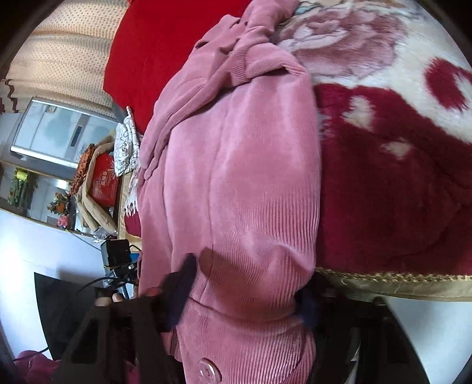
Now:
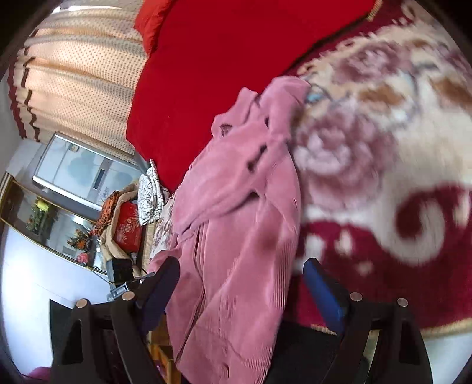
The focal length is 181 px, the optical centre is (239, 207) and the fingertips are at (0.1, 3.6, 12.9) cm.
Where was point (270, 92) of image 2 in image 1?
[251, 4]
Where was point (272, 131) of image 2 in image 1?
[250, 24]
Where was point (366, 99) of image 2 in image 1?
[364, 1]
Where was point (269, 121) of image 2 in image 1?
[248, 22]
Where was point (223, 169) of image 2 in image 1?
[191, 72]
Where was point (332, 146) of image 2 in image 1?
[324, 31]
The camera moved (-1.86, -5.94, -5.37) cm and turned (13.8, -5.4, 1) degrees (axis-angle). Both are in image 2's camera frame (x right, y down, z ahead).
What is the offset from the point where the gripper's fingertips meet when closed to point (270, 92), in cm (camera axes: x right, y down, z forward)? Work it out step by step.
Match in image 1: (251, 4)
Lens distortion: too large to triangulate
Depth ~ 22.2 cm
Right of the camera ~ 4.5 cm
Down from the camera ~ -16.6 cm
Offset = (right, down, depth) - fingertips = (4.5, -16.6, 22.2) - (0.1, 3.6, 12.9) = (4.4, -20.2, 9.3) cm
Between the fingers? no
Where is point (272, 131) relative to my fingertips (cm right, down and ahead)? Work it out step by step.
Match in image 1: (250, 24)
Lens distortion: too large to triangulate
Depth ~ 20.2 cm
Right of the camera ~ 4.1 cm
Down from the camera ~ -9.2 cm
Offset = (right, down, depth) - fingertips = (4.1, -9.2, 20.2) - (0.1, 3.6, 12.9) = (4.0, -12.8, 7.3) cm
Between the fingers? no
